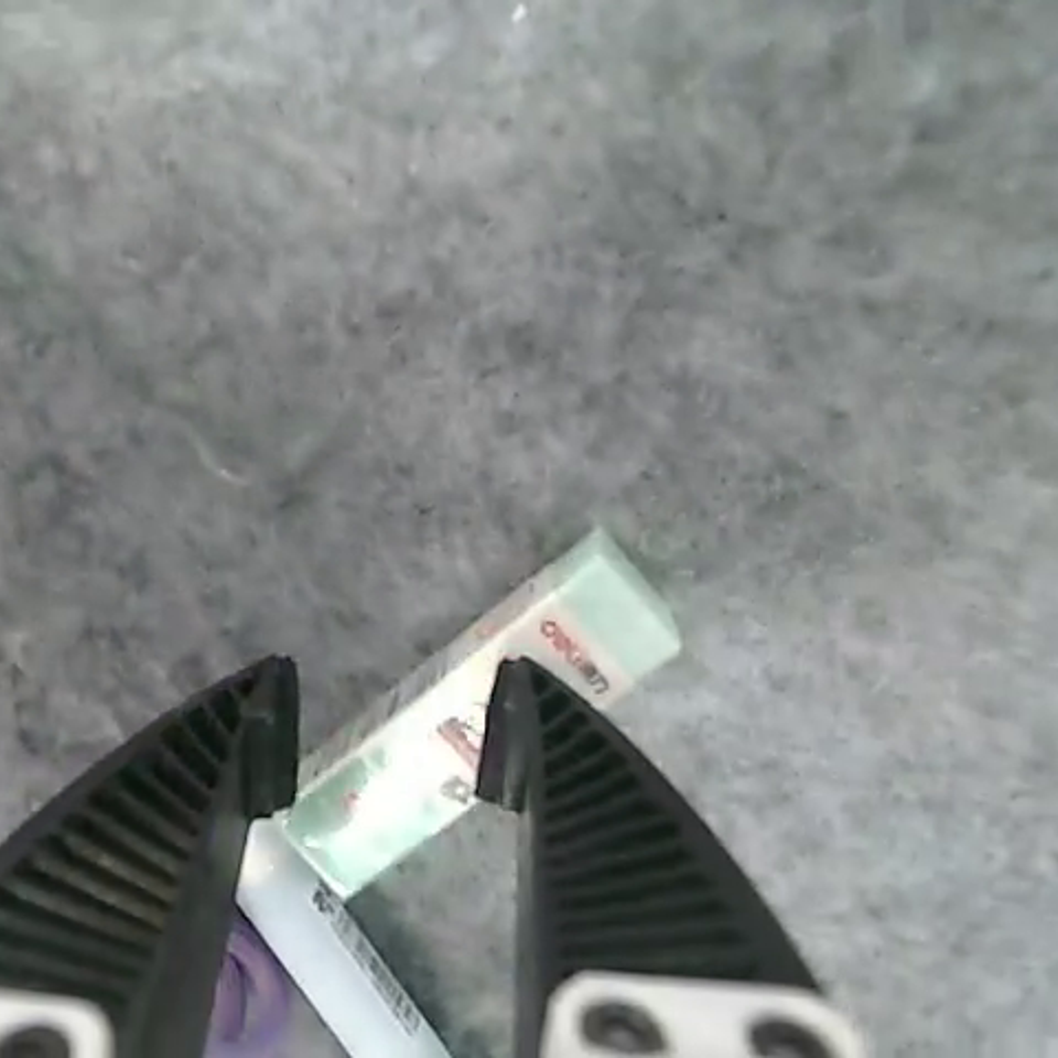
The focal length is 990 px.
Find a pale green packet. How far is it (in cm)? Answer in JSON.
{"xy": [389, 781], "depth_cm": 14.1}
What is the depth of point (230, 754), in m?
0.11
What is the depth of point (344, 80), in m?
0.14
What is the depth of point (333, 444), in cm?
14.4
